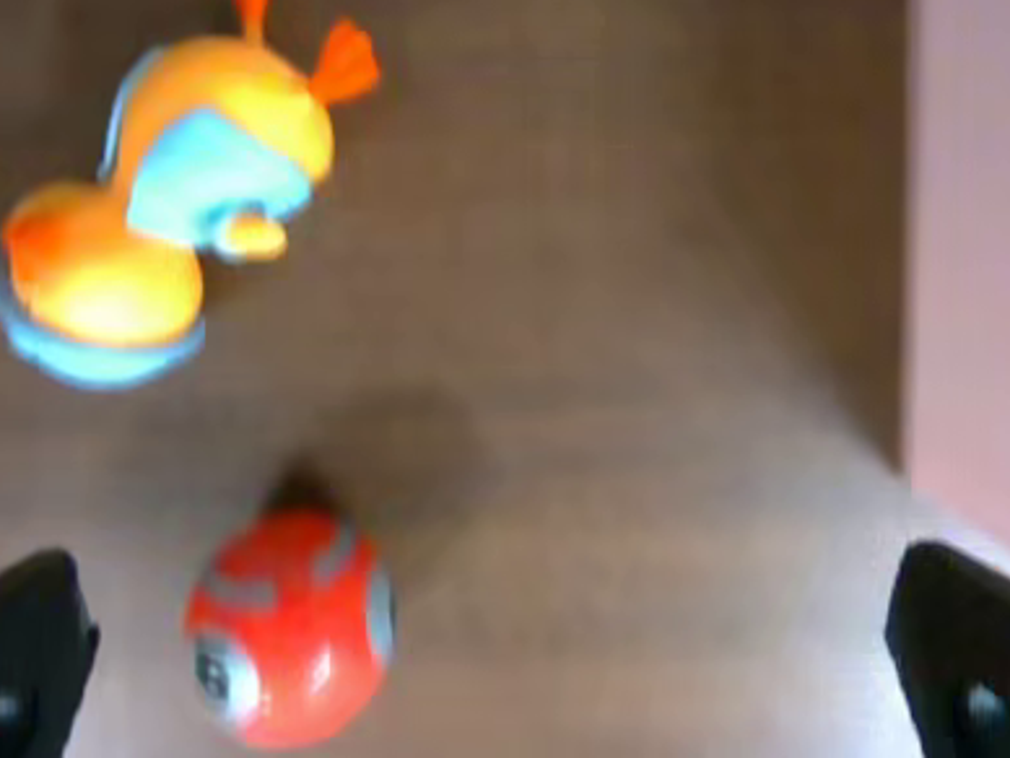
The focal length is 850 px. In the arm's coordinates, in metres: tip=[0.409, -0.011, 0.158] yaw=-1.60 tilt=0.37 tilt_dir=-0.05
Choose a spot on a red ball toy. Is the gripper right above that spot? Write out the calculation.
Red ball toy: at (292, 600)
Going straight down, the gripper lands at: (489, 356)
Error right in the image ~ -0.051 m
Error up in the image ~ -0.059 m
Image right, in the arm's axes = (cos(yaw), sin(yaw)) = (cos(-1.60), sin(-1.60)) = (-0.029, -1.000)
Image up, in the arm's axes = (-sin(yaw), cos(yaw)) = (1.000, -0.029)
Move = error right * image right + error up * image up = -0.051 * (-0.029, -1.000) + (-0.059) * (1.000, -0.029) = (-0.058, 0.053) m
New position = tip + move = (0.409, -0.011) + (-0.058, 0.053) = (0.351, 0.042) m
Distance to move = sqrt((-0.058)**2 + 0.053**2) = 0.079 m
Lined up (within 0.02 m)? 0.079 >= 0.02, so no
